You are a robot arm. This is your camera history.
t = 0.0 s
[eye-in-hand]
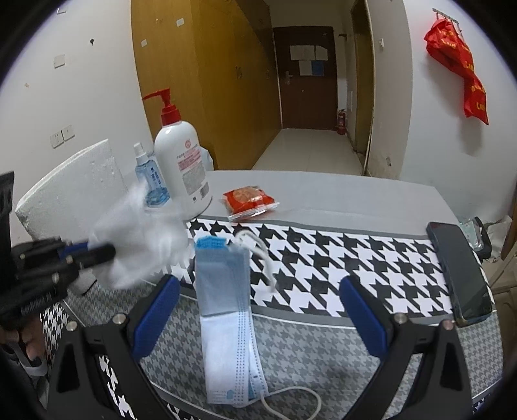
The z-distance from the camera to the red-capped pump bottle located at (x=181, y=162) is 242 mm.
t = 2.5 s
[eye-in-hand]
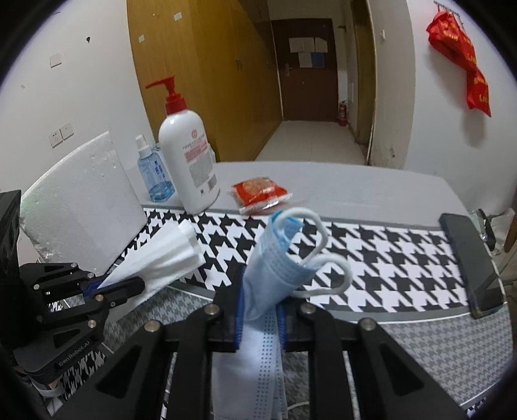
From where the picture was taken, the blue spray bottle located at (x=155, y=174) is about 302 mm away.
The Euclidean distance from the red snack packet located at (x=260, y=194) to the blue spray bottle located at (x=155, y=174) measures 191 mm.
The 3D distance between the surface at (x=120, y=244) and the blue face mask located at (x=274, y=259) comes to 261 mm.
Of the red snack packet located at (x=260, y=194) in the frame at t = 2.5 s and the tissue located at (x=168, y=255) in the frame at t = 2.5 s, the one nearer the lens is the tissue.
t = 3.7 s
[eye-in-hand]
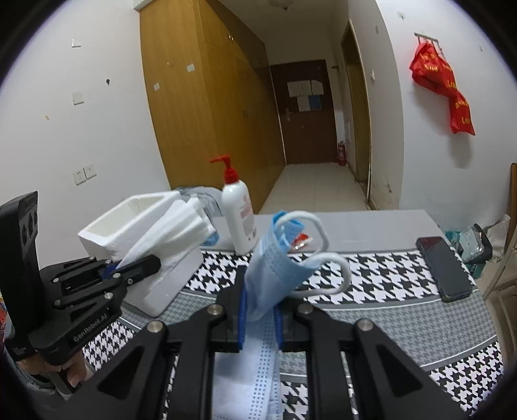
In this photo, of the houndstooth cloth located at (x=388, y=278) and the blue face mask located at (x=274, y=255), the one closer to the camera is the blue face mask.
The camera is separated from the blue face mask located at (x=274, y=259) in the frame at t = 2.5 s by 75 mm.
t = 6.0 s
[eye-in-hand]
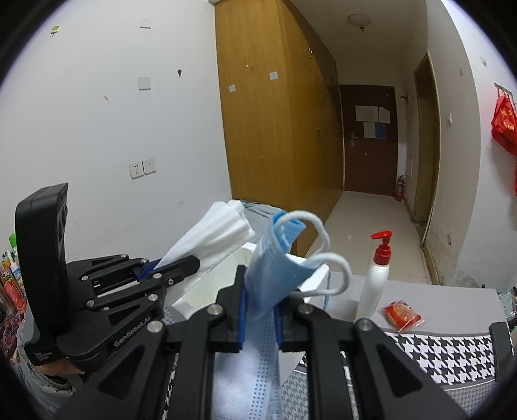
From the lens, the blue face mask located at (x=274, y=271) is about 76 mm away.
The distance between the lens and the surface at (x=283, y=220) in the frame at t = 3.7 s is 78 mm.
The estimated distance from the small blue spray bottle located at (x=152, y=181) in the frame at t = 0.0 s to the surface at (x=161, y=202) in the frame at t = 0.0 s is 46 mm.
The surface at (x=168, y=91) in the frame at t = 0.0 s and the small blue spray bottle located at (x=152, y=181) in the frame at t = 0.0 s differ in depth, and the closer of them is the surface at (x=168, y=91) in the frame at t = 0.0 s.
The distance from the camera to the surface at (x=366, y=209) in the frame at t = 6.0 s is 2634 mm.
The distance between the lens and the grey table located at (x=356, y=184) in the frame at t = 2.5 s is 288 mm.
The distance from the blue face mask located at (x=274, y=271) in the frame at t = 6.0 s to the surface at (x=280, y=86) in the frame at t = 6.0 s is 1375 mm.
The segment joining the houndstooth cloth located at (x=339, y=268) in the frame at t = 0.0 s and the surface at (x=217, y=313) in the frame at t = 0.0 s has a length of 134 mm.
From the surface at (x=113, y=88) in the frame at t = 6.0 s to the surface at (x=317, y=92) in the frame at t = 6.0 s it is 1808 mm.
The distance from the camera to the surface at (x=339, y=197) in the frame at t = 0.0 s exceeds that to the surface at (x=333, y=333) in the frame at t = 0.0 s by 154 mm.
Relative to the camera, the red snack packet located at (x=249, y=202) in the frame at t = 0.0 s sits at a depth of 267 mm.
